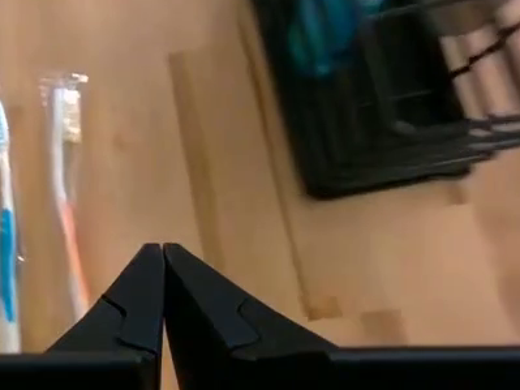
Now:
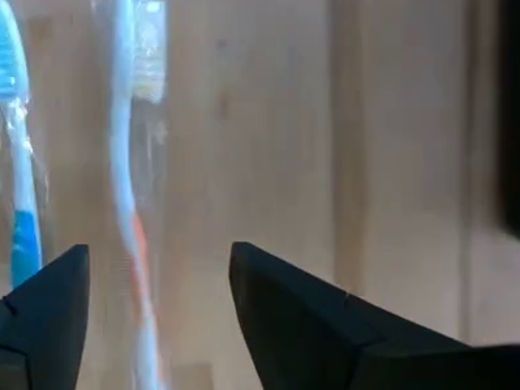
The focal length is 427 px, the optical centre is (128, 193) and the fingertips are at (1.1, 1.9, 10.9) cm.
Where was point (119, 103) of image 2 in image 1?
[56, 146]
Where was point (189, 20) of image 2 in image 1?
[95, 99]
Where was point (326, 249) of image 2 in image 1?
[191, 220]
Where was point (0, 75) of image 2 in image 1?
out of view
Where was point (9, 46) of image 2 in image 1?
out of view
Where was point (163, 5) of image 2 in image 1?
[78, 93]
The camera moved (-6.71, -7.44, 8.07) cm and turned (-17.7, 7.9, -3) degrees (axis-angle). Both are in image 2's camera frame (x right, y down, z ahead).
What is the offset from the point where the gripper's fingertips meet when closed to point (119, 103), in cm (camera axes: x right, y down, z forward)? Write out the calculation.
Same point in image 1: (56, 146)
Lens distortion: small
Without the rotation = (56, 146) rotated by (17.7, -7.9, 3) degrees = (-10, -8)
Shift in x = -10 - 119 = -129 px
Pixels from centre = -10 - 128 = -138 px
Depth = (focal length · move right - pixels from centre · move ahead) / shift = (427 · (-6.71) - (-138) · 8.07) / (-129) = (-2865.17 - (-1113.66)) / (-129) = -1751.51 / (-129) = 13.6 cm
Right of the camera = (x - centre x) · depth / focal length = (119 - 128) · 13.6 / 427 = -0.3 cm
Down from the camera = (y - centre y) · depth / focal length = (103 - 193) · 13.6 / 427 = -2.9 cm
From the fingertips = (right, down, depth) - fingertips = (-0.3, -2.9, 13.6) - (1.1, 1.9, 10.9) = (-1.4, -4.8, 2.7) cm
Between the fingers? no
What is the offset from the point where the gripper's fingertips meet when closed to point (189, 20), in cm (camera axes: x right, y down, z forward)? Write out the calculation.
Same point in image 1: (95, 99)
Lens distortion: small
Without the rotation = (95, 99) rotated by (17.7, -7.9, 3) degrees = (35, -62)
Shift in x = 35 - 189 = -154 px
Pixels from centre = 35 - 128 = -93 px
Depth = (focal length · move right - pixels from centre · move ahead) / shift = (427 · (-6.71) - (-93) · 8.07) / (-154) = (-2865.17 - (-750.51)) / (-154) = -2114.66 / (-154) = 13.7 cm
Right of the camera = (x - centre x) · depth / focal length = (189 - 128) · 13.7 / 427 = 2.0 cm
Down from the camera = (y - centre y) · depth / focal length = (20 - 193) · 13.7 / 427 = -5.6 cm
From the fingertips = (right, down, depth) - fingertips = (2.0, -5.6, 13.7) - (1.1, 1.9, 10.9) = (0.9, -7.5, 2.8) cm
Between the fingers? no
